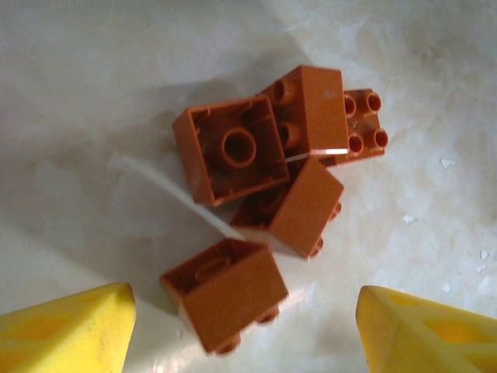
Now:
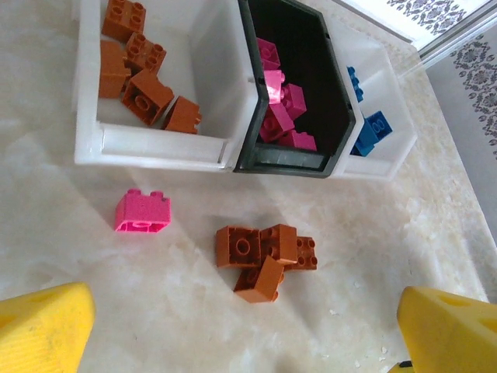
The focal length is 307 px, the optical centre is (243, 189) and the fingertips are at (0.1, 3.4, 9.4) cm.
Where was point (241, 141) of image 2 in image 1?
out of view
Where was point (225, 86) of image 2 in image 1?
out of view
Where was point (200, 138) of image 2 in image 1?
out of view
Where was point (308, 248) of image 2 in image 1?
[367, 113]
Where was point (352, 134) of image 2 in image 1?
out of view
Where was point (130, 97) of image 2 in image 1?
out of view
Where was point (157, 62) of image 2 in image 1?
out of view
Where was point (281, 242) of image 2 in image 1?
[308, 110]
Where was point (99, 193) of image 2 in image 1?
out of view
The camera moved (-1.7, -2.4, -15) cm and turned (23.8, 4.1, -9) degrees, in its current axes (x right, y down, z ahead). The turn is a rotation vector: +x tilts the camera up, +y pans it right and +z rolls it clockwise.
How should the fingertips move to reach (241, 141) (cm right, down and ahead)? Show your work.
In image 1: out of view, so can't triangulate
Depth ≈ 24.7 cm
Right of the camera = (x − centre x) × depth / focal length = (241 − 243) × 24.7 / 307 = -0.2 cm
Down from the camera = (y − centre y) × depth / focal length = (141 − 189) × 24.7 / 307 = -3.9 cm
From the fingertips = (right, down, depth) − fingertips = (-0.2, -3.9, 24.7) − (0.1, 3.4, 9.4) = (-0.3, -7.3, 15.3) cm
Between the fingers? no
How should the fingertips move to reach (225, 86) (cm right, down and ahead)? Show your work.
In image 1: out of view, so can't triangulate
Depth ≈ 25.6 cm
Right of the camera = (x − centre x) × depth / focal length = (225 − 243) × 25.6 / 307 = -1.5 cm
Down from the camera = (y − centre y) × depth / focal length = (86 − 189) × 25.6 / 307 = -8.6 cm
From the fingertips = (right, down, depth) − fingertips = (-1.5, -8.6, 25.6) − (0.1, 3.4, 9.4) = (-1.6, -12.0, 16.2) cm
Between the fingers? no
